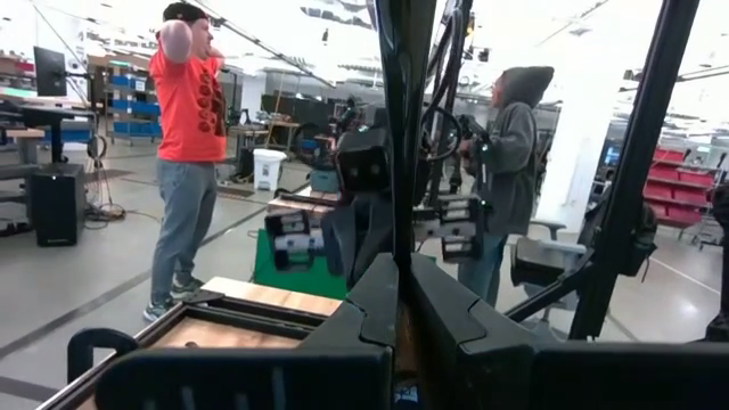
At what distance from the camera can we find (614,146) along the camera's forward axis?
474.6cm

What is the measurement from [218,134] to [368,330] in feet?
8.130

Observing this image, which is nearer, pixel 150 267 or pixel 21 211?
pixel 150 267

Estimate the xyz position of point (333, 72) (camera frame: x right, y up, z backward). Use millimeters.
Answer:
(-470, 1895, -5141)

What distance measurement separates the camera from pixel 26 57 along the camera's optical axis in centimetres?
410.8

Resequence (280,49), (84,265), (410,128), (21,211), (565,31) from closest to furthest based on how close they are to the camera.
(410,128), (84,265), (21,211), (565,31), (280,49)

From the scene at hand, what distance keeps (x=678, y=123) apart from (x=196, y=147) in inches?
214.87

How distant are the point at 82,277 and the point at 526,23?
5.211m

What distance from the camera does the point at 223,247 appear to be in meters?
3.432

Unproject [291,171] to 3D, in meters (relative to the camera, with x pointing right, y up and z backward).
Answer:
(-1.139, 0.551, -5.551)

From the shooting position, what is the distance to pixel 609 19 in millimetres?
4086

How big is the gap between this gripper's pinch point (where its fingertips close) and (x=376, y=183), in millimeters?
213

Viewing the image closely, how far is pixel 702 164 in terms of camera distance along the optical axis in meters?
4.750

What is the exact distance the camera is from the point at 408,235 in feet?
0.335

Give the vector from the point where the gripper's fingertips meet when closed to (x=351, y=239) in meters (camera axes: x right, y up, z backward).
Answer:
(-0.022, -0.005, -0.172)

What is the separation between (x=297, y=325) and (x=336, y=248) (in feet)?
1.590

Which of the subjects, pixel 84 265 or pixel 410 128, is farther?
pixel 84 265

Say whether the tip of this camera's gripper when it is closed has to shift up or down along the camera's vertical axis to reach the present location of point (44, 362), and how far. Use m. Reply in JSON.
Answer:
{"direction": "down", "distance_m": 0.712}

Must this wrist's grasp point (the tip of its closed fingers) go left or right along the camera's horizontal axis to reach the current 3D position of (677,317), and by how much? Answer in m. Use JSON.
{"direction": "right", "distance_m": 2.709}

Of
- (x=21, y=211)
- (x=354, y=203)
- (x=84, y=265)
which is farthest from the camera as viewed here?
(x=21, y=211)

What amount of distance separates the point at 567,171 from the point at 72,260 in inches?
196.45

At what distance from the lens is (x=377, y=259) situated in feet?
0.334

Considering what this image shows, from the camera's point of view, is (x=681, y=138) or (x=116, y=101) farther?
(x=116, y=101)

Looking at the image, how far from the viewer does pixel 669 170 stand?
4.888 meters

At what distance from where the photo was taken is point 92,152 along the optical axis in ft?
13.785

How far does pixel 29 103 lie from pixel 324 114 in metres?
3.217

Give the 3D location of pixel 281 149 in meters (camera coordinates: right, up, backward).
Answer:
(-1.293, 0.887, -5.617)
